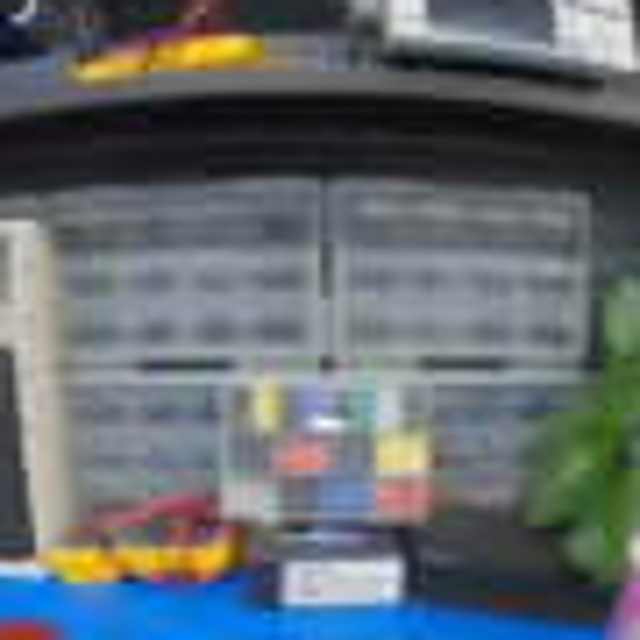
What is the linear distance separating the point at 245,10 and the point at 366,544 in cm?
61.1

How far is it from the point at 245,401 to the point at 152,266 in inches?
8.02

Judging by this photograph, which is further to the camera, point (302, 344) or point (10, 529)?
point (302, 344)

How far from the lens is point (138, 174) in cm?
70.3

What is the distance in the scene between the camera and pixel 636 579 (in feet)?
0.905

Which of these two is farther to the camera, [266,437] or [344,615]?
[266,437]

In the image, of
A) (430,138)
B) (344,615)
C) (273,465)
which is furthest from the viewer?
(430,138)

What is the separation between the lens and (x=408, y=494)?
617 millimetres

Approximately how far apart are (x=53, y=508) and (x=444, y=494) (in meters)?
0.452

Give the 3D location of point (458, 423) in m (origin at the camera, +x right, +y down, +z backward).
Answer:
(0.165, 0.118, -0.718)

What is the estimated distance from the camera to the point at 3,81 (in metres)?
0.565

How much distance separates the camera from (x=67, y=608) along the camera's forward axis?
1.690ft

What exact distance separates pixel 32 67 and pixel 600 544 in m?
0.707

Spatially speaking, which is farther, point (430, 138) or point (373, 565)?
point (430, 138)

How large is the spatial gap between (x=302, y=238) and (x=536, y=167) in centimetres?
31.3

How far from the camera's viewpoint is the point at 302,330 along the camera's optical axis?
0.708 m

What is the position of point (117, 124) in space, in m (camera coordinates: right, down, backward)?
(-0.202, -0.207, -0.595)

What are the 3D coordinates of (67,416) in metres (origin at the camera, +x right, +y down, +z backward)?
(-0.300, 0.109, -0.693)

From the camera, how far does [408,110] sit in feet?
1.884

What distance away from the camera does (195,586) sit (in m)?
0.579

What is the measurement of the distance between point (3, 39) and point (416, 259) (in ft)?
1.880

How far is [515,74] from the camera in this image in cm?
55.9

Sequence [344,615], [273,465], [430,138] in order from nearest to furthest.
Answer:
[344,615] → [273,465] → [430,138]
